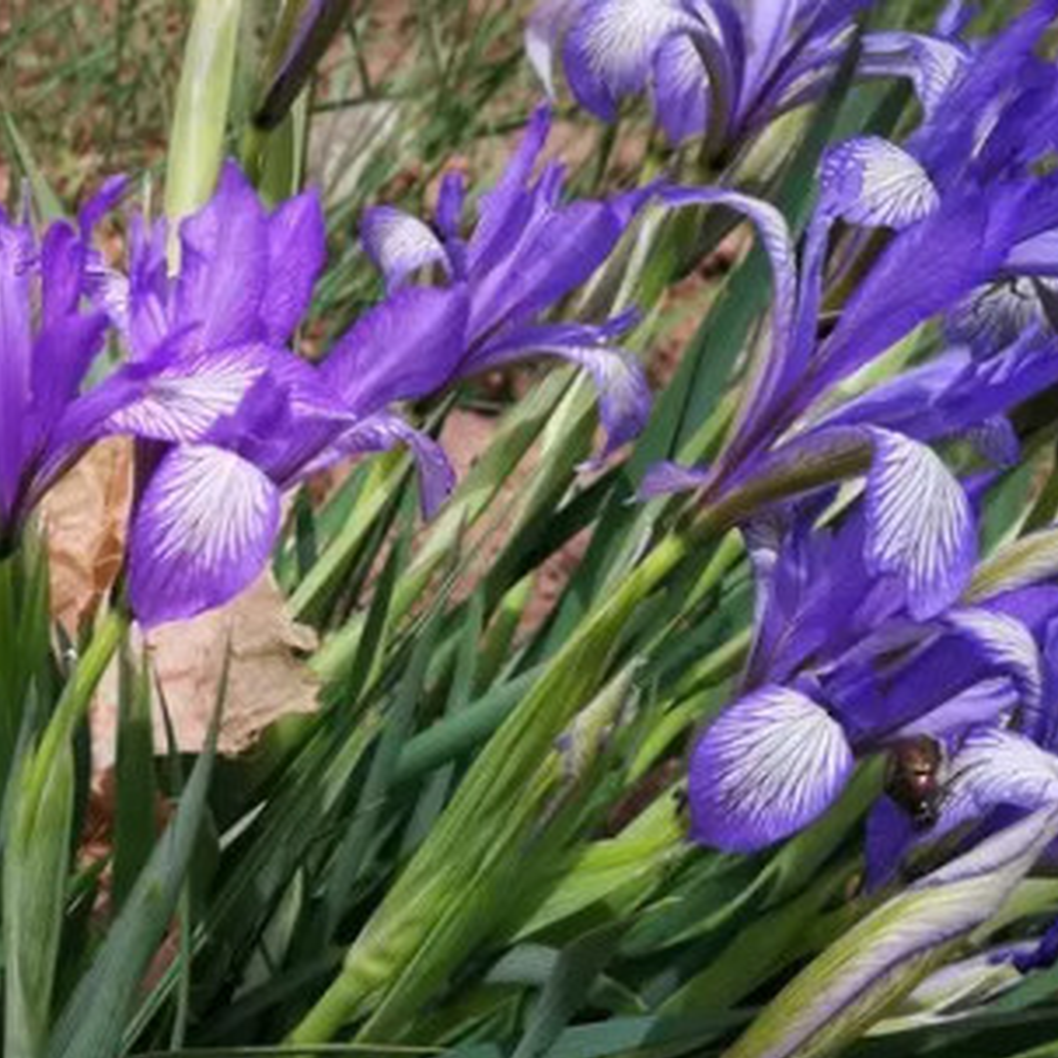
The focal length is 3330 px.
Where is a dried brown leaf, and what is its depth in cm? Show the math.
Position in the image: (200, 668)
Edges: (96, 741), (312, 630)
Span in the image = √((312 - 96)² + (741 - 630)²) = 243 px
Real span ≈ 3.9 cm
Depth = focal length · real span / span in the image = 3330 · 3.9 / 243 = 53.4 cm
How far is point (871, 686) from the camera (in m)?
0.460
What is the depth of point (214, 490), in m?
0.418
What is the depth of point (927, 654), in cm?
46.0
